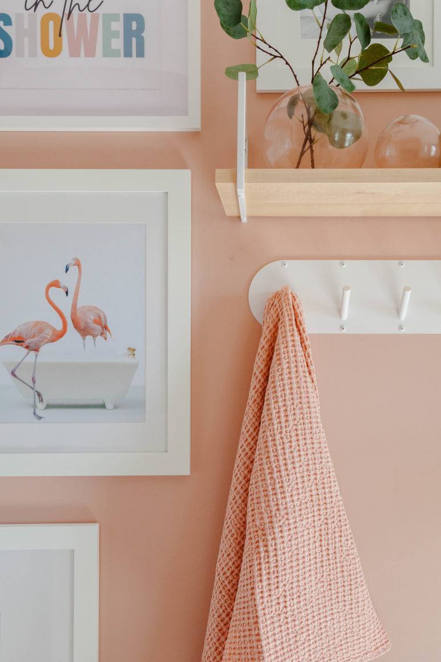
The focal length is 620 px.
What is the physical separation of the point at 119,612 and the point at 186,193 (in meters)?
0.65

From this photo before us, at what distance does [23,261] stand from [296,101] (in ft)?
1.55

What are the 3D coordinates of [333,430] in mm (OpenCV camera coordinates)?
(174, 153, 937)

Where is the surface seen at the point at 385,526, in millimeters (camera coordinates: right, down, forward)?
(252, 298, 930)

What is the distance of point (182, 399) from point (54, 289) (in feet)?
0.86

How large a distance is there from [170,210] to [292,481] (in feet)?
1.44

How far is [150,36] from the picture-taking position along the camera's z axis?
3.10 feet

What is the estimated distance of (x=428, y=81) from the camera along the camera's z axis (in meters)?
0.93

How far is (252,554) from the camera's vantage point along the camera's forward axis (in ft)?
2.60

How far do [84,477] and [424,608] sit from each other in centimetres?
55

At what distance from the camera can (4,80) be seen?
3.14 ft

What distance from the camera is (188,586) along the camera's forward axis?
93cm

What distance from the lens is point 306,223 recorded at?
95 cm

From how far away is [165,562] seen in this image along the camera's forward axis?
0.94 metres

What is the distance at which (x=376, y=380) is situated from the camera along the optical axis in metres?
0.94

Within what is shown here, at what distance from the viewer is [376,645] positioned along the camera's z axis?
84cm

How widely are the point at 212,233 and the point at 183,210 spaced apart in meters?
0.06

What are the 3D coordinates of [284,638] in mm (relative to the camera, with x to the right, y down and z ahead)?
(81, 390, 773)
